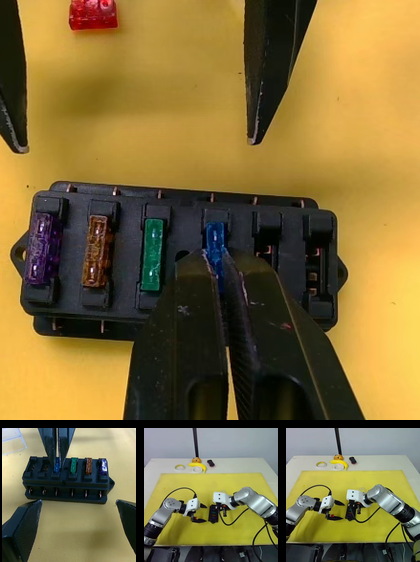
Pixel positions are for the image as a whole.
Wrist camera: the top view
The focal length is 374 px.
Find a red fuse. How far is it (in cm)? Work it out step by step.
Pixel: (93, 15)
Edge pixels: (69, 15), (117, 15)
Apparent size = 117 - 69 = 48 px
Real size: about 1.8 cm
Distance from the camera = focal length * real size / apparent size = 374 * 1.8 / 48 = 14.0 cm
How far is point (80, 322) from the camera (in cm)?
12.1
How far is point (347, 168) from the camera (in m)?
0.14
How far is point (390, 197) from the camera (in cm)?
14.3
